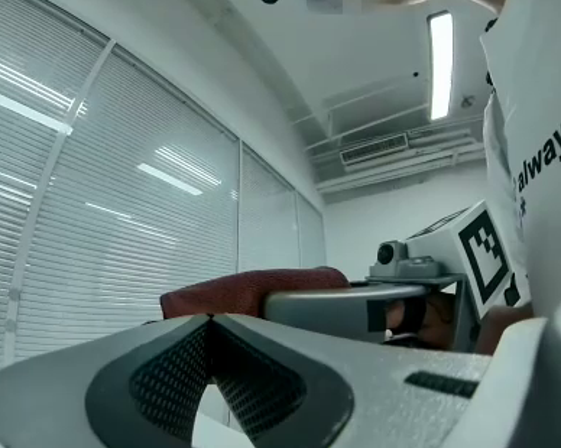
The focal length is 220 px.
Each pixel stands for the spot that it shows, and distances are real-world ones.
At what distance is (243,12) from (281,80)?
2.861ft

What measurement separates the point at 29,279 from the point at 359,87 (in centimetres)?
306.4

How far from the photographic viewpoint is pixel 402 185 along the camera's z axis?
3317 mm

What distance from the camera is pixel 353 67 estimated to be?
2034mm

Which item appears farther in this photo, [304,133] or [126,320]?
[304,133]

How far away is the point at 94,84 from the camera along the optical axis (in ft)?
1.893

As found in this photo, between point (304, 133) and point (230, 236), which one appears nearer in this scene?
point (230, 236)

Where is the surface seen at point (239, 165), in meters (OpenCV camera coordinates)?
(-0.279, -0.415, 1.488)

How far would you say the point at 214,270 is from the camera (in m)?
1.103

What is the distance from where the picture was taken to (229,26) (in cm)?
153.3

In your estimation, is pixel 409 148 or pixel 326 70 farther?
pixel 409 148

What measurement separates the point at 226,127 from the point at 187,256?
0.926 m

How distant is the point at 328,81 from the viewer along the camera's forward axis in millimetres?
2188

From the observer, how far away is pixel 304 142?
310.2cm

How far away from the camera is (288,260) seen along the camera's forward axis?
198.8 centimetres

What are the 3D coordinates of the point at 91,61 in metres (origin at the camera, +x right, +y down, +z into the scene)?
(-0.755, -0.713, 0.553)

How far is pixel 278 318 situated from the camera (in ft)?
0.426

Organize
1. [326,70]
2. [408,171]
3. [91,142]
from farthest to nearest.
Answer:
[408,171] > [326,70] > [91,142]

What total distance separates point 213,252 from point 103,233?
0.589 m

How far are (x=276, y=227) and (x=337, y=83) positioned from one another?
5.750 ft

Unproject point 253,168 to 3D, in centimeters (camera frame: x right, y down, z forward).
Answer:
(-20.0, -44.0, 168.4)

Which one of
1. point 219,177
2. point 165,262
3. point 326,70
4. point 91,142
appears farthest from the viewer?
point 326,70

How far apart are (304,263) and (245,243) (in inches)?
44.37
